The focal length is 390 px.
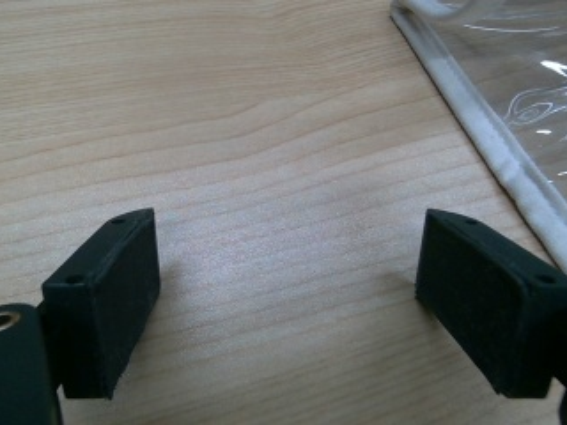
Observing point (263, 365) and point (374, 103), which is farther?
point (374, 103)

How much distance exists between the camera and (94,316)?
0.211 ft

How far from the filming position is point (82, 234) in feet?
0.419

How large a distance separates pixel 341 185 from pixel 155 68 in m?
0.101

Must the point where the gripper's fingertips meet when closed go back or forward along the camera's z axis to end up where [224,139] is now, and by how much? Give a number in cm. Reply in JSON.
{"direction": "forward", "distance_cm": 4.6}

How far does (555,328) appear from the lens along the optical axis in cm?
7.2

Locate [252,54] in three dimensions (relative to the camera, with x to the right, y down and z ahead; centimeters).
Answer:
(-1.6, -7.8, 18.8)

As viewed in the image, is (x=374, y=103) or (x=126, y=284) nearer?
(x=126, y=284)

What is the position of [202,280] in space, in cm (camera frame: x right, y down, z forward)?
(-2.8, 2.3, 12.9)

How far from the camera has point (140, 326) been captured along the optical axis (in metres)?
0.084

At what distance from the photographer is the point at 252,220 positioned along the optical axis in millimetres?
144

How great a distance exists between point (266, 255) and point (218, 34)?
121mm

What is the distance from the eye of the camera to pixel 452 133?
18.3cm

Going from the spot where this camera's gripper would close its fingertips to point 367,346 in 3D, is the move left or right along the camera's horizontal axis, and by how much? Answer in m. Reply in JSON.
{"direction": "right", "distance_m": 0.027}

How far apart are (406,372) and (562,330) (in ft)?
0.208

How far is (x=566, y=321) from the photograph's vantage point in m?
0.072

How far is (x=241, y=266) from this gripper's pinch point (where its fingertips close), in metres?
0.028

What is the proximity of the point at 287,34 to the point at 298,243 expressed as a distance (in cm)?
11.7

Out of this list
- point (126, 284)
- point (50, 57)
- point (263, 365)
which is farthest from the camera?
point (50, 57)

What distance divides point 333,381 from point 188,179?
88mm

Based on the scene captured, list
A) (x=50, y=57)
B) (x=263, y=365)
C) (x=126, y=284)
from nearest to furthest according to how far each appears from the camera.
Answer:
(x=126, y=284), (x=263, y=365), (x=50, y=57)

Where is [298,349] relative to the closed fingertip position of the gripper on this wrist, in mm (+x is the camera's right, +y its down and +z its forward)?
(5, 37, 11)

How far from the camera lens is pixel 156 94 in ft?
0.544

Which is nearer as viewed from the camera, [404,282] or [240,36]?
[404,282]

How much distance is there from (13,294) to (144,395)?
53 mm

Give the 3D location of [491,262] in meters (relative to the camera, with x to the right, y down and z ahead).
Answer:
(0.041, 0.010, 0.079)

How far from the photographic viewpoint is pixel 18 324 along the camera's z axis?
59 mm
